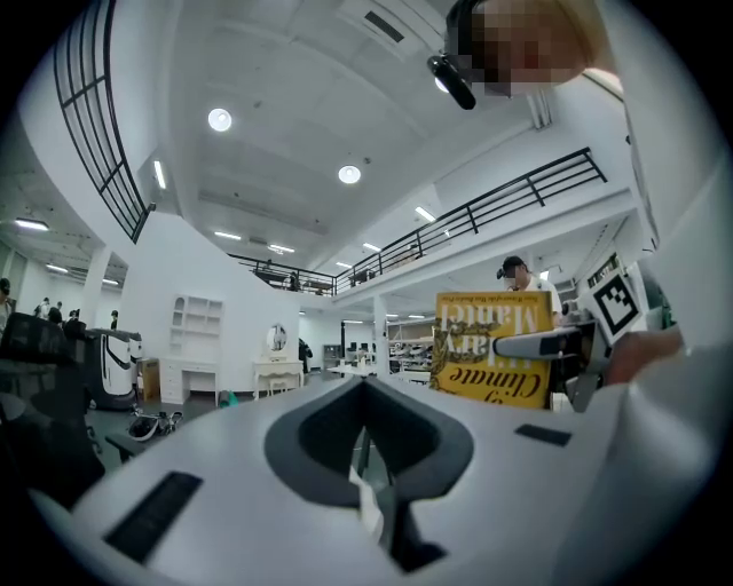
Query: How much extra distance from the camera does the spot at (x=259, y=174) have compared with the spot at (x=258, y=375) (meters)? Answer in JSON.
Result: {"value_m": 1.36}
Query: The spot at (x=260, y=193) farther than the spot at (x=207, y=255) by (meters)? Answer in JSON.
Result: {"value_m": 2.08}
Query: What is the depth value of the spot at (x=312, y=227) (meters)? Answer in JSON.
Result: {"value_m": 6.77}
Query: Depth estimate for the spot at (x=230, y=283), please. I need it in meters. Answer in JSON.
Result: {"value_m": 3.00}
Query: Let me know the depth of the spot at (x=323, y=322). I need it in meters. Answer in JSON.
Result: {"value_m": 7.13}
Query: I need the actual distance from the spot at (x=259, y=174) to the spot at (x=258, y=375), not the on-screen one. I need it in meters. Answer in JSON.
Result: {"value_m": 5.41}
